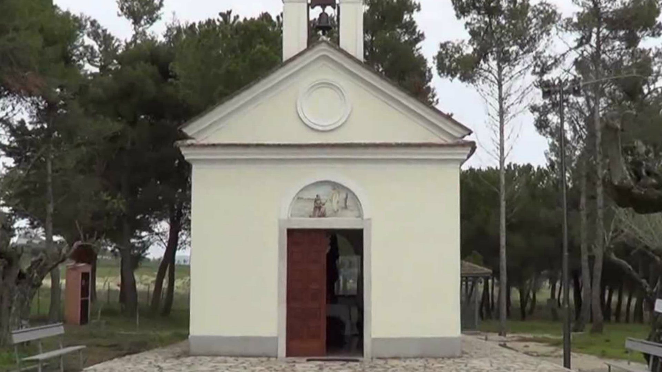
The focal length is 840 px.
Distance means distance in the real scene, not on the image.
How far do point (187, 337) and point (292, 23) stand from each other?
378 inches

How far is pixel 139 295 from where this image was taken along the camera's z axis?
155 ft

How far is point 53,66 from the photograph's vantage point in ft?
86.2

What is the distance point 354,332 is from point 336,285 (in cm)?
298

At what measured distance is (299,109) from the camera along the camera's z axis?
16.3 metres

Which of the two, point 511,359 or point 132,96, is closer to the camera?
point 511,359

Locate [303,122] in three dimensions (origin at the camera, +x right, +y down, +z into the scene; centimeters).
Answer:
(-53, -123, 1628)

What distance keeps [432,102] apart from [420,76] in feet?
4.93

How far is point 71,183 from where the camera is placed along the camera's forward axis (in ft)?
95.2

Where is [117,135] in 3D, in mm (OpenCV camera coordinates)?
(-8175, -1933, 32031)

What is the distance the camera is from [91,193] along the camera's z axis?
29594 millimetres

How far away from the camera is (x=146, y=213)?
111ft

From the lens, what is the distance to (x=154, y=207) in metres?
33.1

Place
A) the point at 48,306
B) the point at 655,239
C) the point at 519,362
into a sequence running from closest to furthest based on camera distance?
the point at 519,362 → the point at 655,239 → the point at 48,306

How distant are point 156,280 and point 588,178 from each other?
62.0 feet

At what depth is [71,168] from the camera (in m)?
29.4

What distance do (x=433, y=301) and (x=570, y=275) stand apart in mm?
29400

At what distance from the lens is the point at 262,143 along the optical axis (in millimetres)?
16156

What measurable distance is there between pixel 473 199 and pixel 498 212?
1.56 meters

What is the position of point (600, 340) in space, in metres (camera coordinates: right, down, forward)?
(8.86, 5.10, 27.53)

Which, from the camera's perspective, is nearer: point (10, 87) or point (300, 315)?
point (300, 315)

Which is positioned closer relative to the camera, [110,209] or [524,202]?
[110,209]

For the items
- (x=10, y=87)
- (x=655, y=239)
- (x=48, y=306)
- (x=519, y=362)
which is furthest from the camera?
(x=48, y=306)
